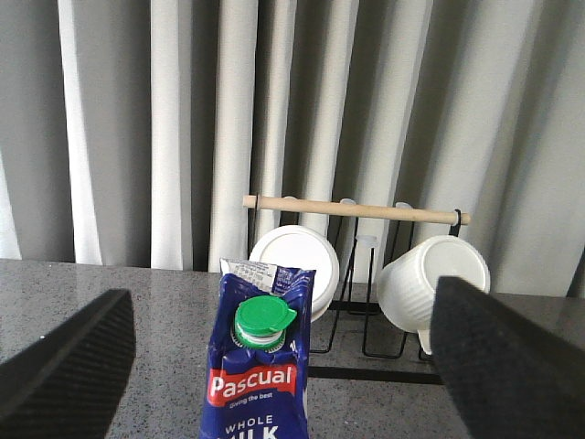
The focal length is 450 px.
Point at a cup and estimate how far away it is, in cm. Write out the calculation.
Location: (407, 281)
Edges: (394, 324), (468, 244)
Size in the image = √((468 - 394)² + (324 - 244)²) = 109 px
Actual size ≈ 11.6 cm
Depth = focal length × actual size / size in the image = 450 × 11.6 / 109 = 47.9 cm
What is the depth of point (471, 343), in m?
0.09
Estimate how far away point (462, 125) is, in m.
0.59
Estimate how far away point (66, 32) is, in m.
0.53
